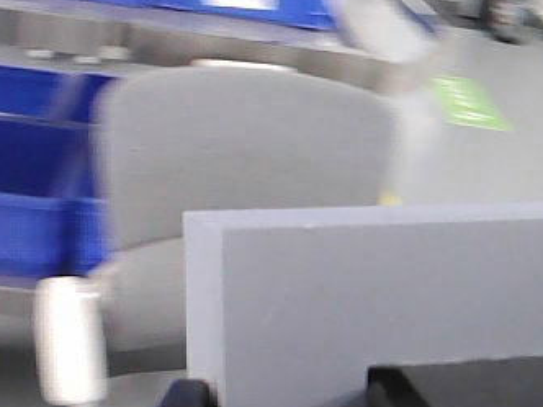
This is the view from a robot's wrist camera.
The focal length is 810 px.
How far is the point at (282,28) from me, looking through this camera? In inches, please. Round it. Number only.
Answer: 53
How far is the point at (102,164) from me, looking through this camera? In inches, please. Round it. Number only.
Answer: 43
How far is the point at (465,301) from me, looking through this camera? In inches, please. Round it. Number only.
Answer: 5
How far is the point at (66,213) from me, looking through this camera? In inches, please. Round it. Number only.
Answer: 55
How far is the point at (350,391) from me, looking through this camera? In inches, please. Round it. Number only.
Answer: 4
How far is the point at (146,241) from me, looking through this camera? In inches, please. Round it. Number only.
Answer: 45
